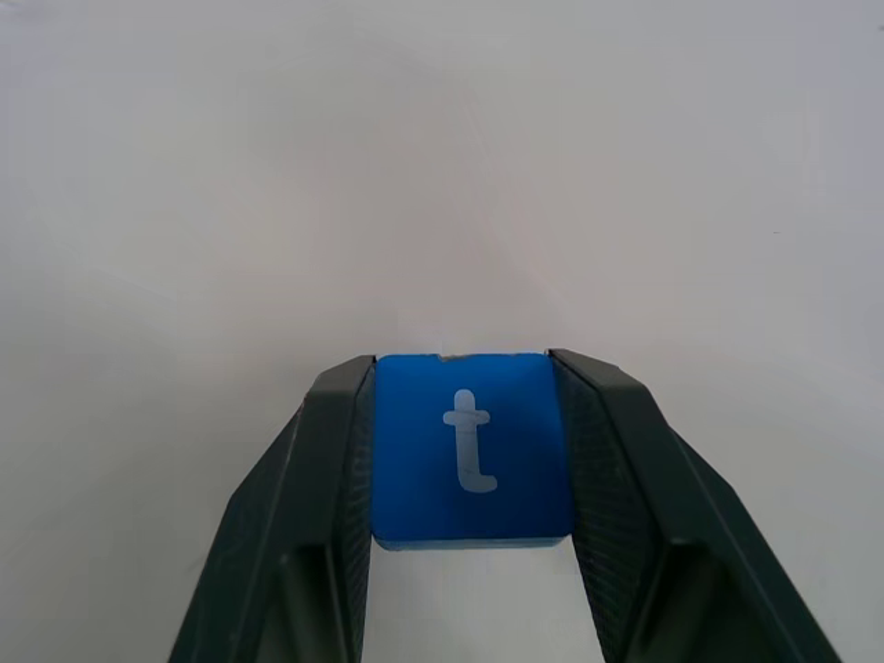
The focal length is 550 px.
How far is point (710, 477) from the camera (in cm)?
6.3
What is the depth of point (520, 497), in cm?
8.5
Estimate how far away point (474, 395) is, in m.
0.096
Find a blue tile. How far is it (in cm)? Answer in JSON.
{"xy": [437, 493], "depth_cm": 8.6}
